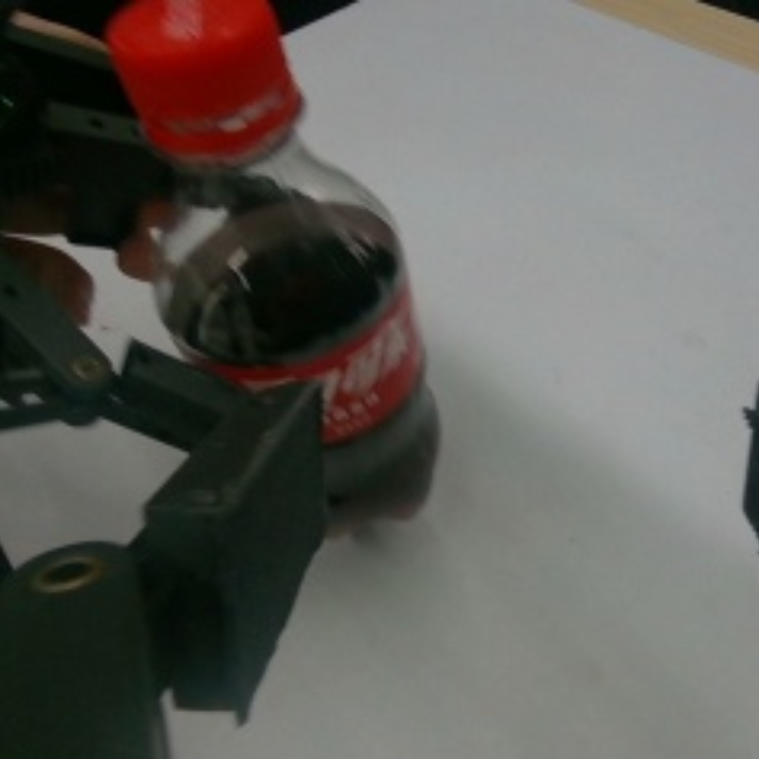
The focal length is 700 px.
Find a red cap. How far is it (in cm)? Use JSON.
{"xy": [196, 56], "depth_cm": 12.1}
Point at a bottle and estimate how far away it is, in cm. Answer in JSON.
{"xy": [283, 293], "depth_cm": 15.1}
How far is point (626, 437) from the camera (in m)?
0.29
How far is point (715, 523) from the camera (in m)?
0.26
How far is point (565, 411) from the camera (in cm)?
29.8
